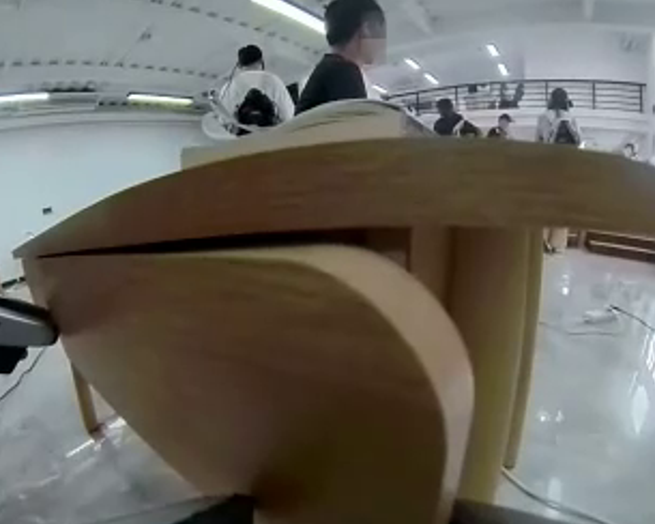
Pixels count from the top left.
- What distance is there between the table leg at (490, 353) and pixel (641, 400)?
- About 35.8 inches.
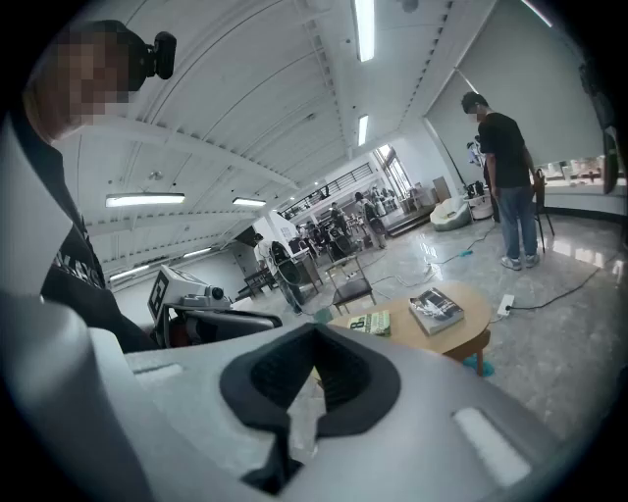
- What distance is there between pixel (414, 336) and pixel (451, 215)?
- About 123.3 inches.
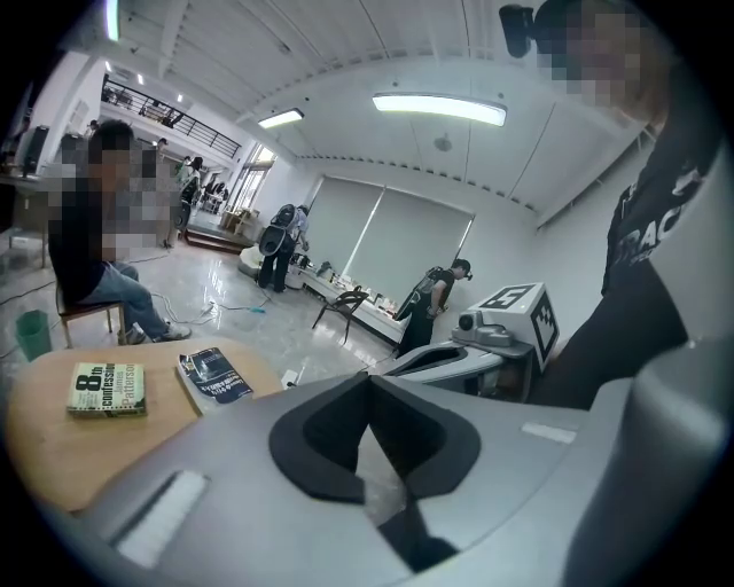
- What distance is there between pixel (208, 258) and pixel (487, 190)?
- About 195.0 inches.
